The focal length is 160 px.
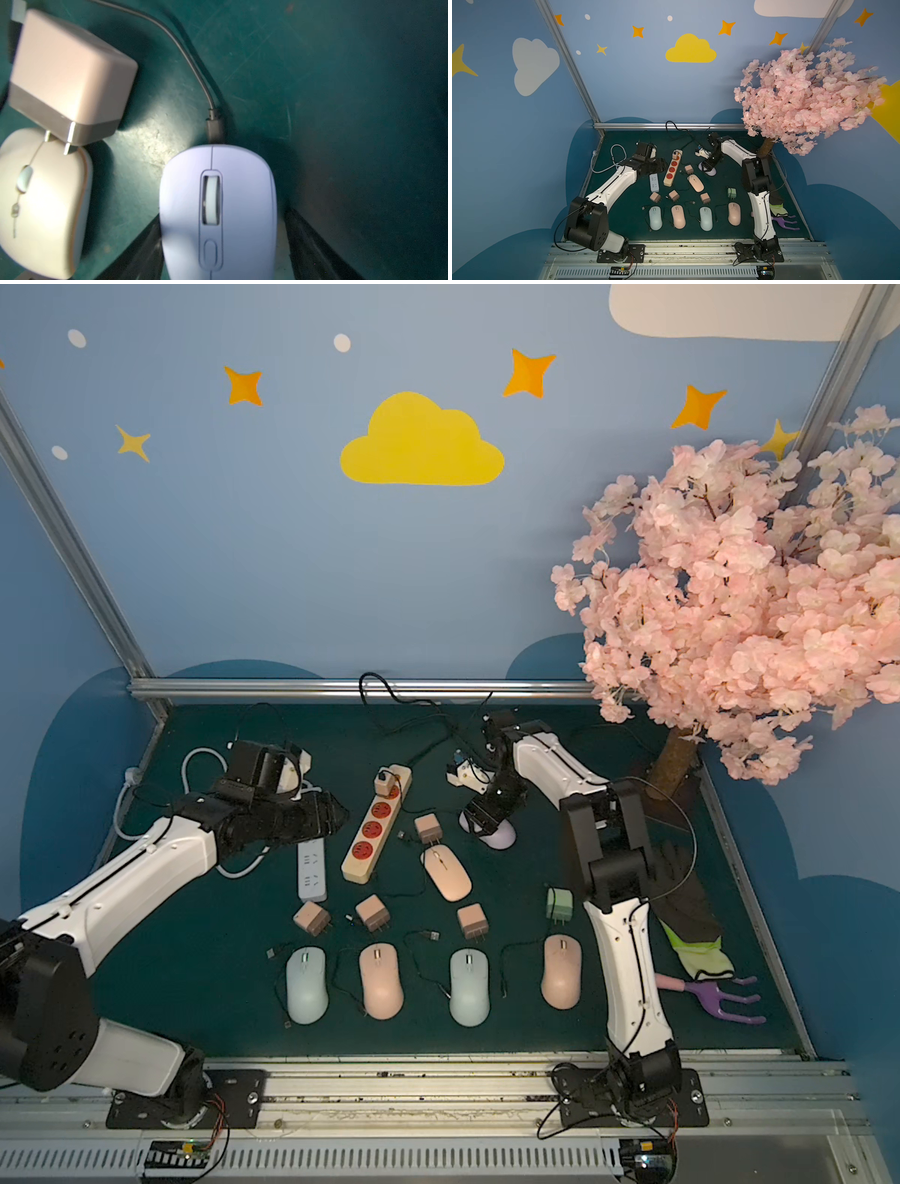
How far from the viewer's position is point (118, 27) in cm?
8.7

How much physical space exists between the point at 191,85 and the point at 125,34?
45 mm

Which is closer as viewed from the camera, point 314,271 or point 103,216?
point 314,271

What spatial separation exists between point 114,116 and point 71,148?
0.099ft

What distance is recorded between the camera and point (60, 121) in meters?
0.07

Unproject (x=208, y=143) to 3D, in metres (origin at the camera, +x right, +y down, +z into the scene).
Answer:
(-0.009, 0.005, 0.095)

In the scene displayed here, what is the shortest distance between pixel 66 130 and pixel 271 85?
0.10 meters

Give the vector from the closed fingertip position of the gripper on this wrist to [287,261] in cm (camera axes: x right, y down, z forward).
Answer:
(4.2, 2.9, 0.9)

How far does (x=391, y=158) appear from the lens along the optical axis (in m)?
0.08

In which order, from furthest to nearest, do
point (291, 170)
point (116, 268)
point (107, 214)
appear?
point (107, 214) → point (291, 170) → point (116, 268)

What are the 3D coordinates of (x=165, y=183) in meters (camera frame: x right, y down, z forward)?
(-0.028, 0.023, 0.077)

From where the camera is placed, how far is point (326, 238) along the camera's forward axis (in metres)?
0.10

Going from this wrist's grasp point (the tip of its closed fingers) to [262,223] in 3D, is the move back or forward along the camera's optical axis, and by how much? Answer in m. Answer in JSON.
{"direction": "back", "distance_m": 0.026}

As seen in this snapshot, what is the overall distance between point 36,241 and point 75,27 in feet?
0.39

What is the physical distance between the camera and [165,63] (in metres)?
0.09

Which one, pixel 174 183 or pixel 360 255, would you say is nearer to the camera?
pixel 174 183

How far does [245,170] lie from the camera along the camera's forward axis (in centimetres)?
7.1

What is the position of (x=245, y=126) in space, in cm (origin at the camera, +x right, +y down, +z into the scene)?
(1.2, -0.4, 9.0)

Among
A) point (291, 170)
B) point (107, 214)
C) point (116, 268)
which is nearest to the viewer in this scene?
point (116, 268)

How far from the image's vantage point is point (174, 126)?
0.10 m

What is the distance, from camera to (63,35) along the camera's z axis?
6.6 centimetres

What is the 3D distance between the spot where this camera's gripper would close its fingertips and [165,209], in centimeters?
3.8

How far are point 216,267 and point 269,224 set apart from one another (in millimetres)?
30

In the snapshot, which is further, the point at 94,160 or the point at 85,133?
the point at 94,160

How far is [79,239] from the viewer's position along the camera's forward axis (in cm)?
10.7

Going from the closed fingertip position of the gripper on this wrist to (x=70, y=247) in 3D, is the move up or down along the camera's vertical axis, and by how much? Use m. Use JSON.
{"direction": "down", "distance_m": 0.018}

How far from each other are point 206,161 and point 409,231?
12.3 centimetres
